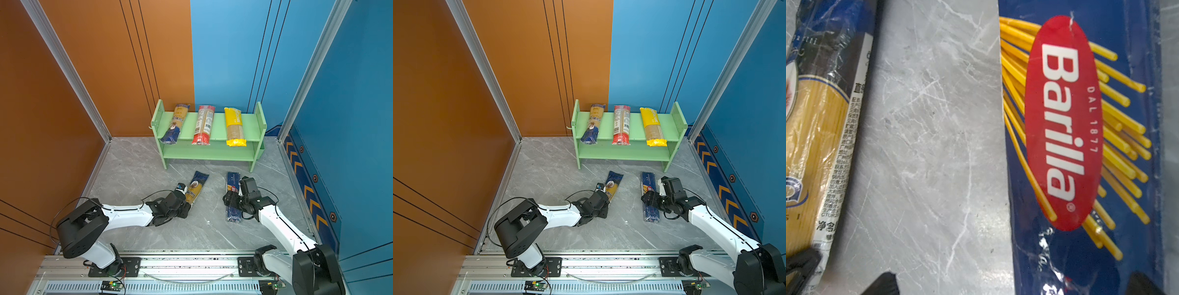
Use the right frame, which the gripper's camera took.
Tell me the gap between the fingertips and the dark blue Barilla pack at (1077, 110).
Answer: 2.6 inches
